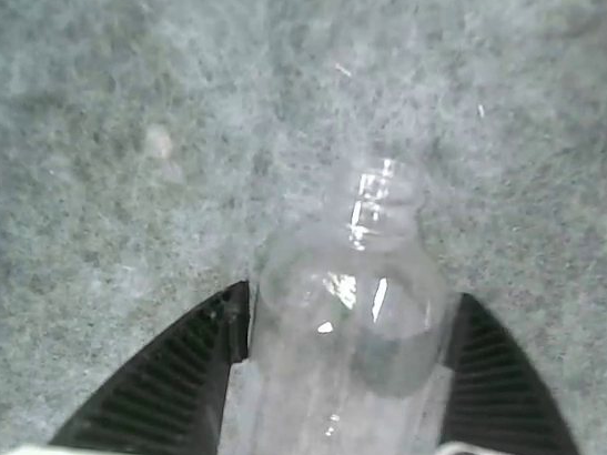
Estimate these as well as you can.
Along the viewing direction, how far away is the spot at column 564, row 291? About 13.9 cm.
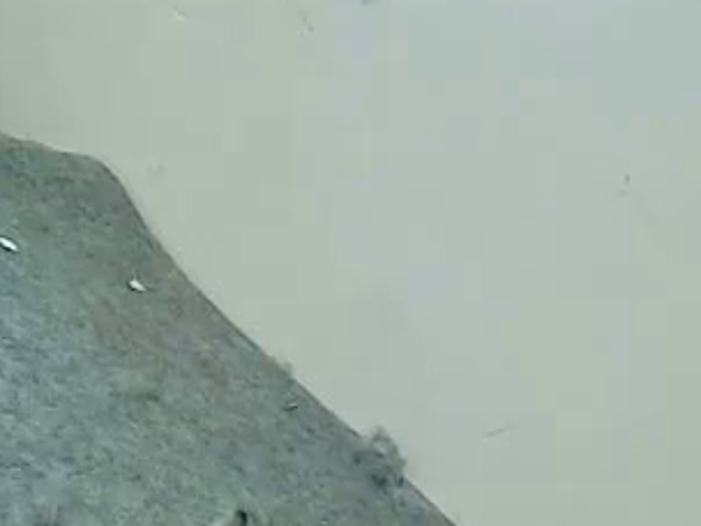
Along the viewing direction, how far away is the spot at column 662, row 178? About 47.0 cm.
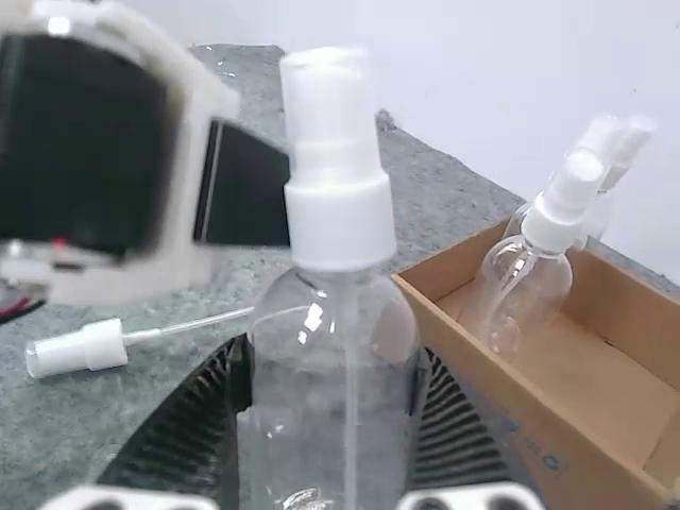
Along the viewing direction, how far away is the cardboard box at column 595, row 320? About 33.9 cm.
